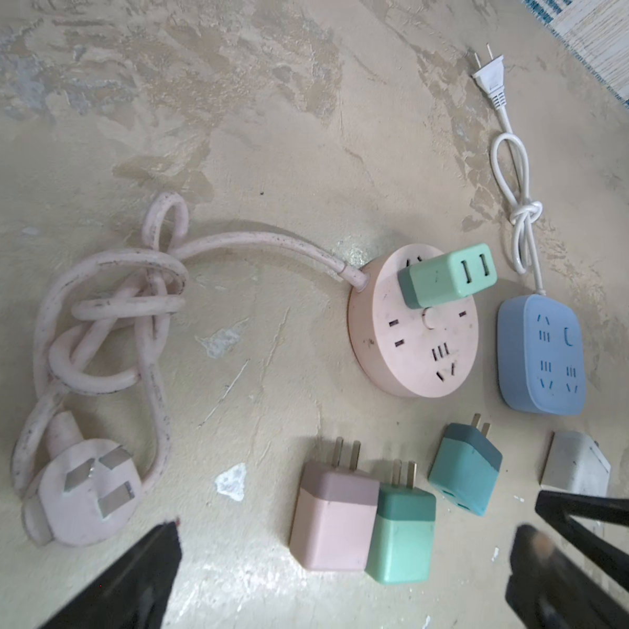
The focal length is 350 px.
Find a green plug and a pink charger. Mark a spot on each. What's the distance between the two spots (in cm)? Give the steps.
Green plug: pixel (437, 280), depth ≈ 20.6 cm
Pink charger: pixel (336, 503), depth ≈ 18.9 cm
Offset across the image ≈ 12.7 cm
Depth offset = 20.6 - 18.9 = 1.7 cm
Distance = sqrt(offset across the image^2 + depth offset^2) = sqrt(12.7^2 + 1.7^2) = 12.8 cm
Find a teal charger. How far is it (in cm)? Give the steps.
Pixel: (468, 459)
Opposite edges: (438, 449), (499, 472)
Size in the image = sqrt((499 - 438)^2 + (472 - 449)^2) = 65 px
Actual size ≈ 4.7 cm
Distance from the camera = focal length * actual size / size in the image = 350 * 4.7 / 65 = 25.3 cm
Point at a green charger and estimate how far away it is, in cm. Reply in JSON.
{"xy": [399, 562], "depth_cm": 20.5}
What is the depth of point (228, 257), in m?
0.206
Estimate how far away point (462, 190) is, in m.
0.335
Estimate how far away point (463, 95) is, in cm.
36.2
